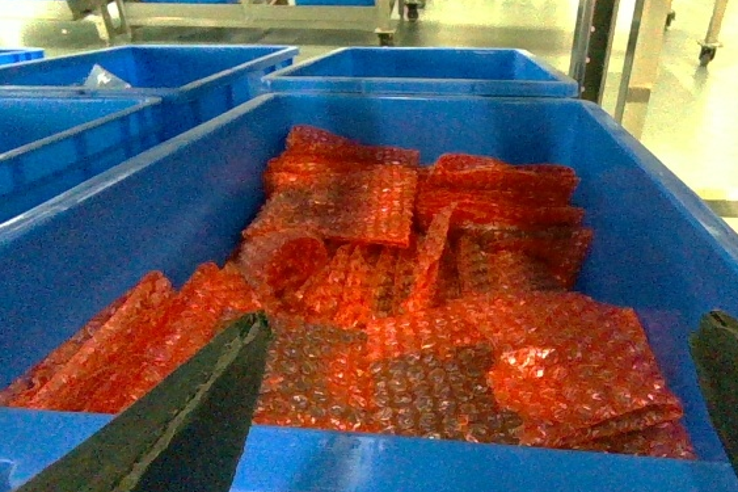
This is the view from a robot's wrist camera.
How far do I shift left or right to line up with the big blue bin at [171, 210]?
18.9 centimeters to the left
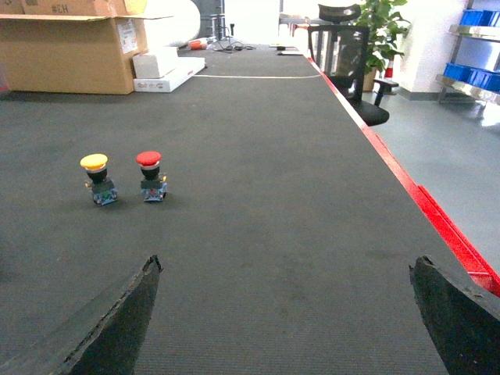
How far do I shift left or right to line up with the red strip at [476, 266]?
28.0 centimeters to the right
